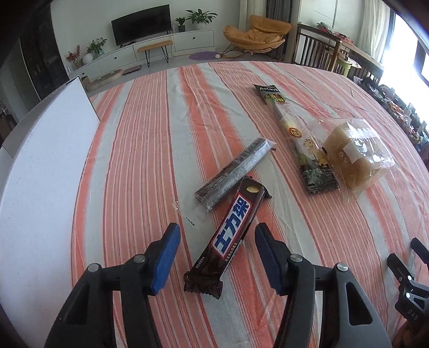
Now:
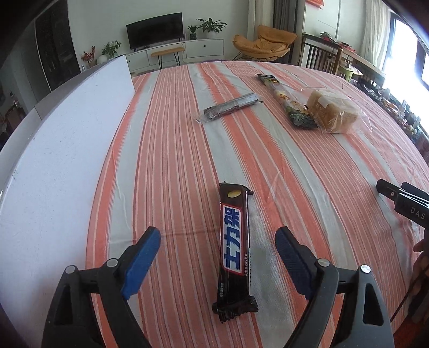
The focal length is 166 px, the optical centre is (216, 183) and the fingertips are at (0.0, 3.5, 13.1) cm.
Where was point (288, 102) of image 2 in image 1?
[301, 143]
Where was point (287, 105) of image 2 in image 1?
[300, 150]
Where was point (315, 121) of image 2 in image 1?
[336, 177]
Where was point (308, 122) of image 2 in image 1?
[326, 181]
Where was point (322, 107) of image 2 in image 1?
[347, 159]
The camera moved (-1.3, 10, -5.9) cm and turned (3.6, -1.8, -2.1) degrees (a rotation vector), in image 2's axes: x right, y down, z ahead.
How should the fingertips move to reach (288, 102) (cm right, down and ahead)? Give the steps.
Same point in image 1: (301, 143)
Lens distortion: too large to triangulate
Estimated depth ~ 22.4 cm
Right of the camera ~ 11.7 cm
Down from the camera ~ -13.1 cm
From the fingertips = (right, down, depth) - fingertips = (11.7, -13.1, 22.4) - (0.0, 3.5, 13.1) = (11.7, -16.6, 9.3) cm
Between the fingers? no
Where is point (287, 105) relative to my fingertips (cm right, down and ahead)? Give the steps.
Same point in image 1: (300, 150)
Lens distortion: too large to triangulate
Estimated depth ~ 21.9 cm
Right of the camera ~ 11.1 cm
Down from the camera ~ -12.2 cm
From the fingertips = (right, down, depth) - fingertips = (11.1, -12.2, 21.9) - (0.0, 3.5, 13.1) = (11.1, -15.7, 8.8) cm
Between the fingers? no
